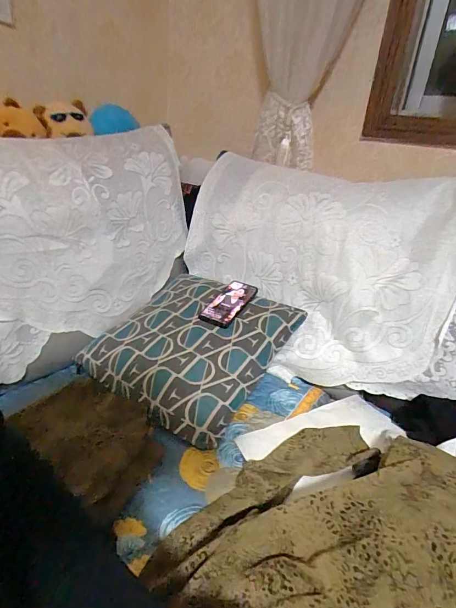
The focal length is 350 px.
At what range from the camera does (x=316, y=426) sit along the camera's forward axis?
701 millimetres

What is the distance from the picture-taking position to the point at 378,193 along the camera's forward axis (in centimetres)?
80.4

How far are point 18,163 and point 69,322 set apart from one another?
0.346 meters

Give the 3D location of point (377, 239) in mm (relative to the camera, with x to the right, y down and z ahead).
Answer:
(333, -144, 779)

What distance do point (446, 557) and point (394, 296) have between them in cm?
47.7

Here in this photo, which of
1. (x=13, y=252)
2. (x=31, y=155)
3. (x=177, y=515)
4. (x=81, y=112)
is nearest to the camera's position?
(x=177, y=515)

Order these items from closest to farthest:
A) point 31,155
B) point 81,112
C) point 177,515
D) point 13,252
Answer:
point 177,515
point 13,252
point 31,155
point 81,112

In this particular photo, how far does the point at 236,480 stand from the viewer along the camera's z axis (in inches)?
22.99

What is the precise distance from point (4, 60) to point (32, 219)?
2.065ft

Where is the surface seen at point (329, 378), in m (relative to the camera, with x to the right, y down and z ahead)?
(0.233, 0.170, 0.798)

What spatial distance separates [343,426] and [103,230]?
0.673 m

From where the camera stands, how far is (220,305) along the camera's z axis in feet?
2.623

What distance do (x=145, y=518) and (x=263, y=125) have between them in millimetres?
1036

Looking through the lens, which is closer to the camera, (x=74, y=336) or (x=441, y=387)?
(x=441, y=387)

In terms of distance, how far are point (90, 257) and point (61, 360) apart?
0.240 m

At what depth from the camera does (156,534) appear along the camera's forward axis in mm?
505

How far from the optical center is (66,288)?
0.773 metres

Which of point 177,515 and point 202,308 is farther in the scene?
point 202,308

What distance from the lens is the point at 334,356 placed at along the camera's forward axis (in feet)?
2.604

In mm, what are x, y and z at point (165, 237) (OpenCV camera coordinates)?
(-174, -185, 966)

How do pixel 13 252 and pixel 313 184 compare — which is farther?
pixel 313 184

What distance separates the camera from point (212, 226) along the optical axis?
96.0 centimetres

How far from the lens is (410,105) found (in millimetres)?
1109
